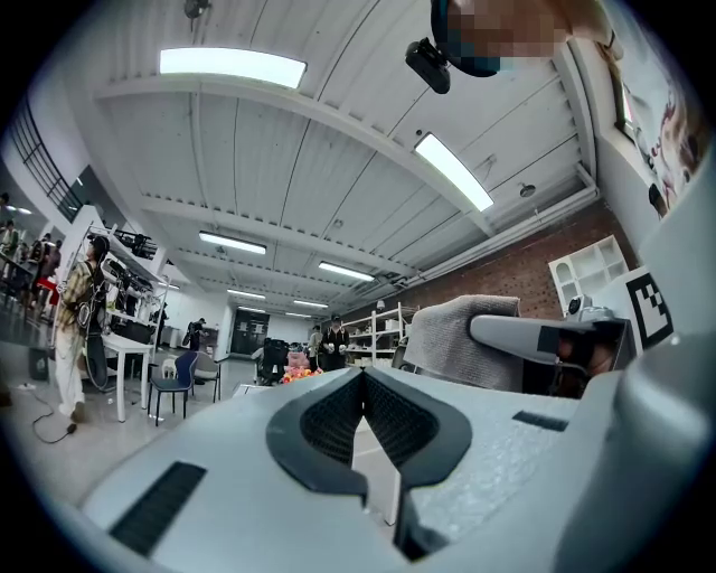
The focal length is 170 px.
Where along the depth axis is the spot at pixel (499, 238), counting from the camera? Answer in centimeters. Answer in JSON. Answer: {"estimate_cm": 224.6}
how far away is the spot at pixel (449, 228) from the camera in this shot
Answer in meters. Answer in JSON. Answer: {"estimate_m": 2.672}
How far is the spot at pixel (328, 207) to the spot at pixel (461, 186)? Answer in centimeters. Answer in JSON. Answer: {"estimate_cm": 176.4}
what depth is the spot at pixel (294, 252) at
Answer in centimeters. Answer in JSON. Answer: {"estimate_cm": 352.3}
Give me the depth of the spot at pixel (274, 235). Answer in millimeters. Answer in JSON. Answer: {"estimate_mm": 2660}
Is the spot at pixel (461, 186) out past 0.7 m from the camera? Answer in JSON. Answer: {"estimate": true}
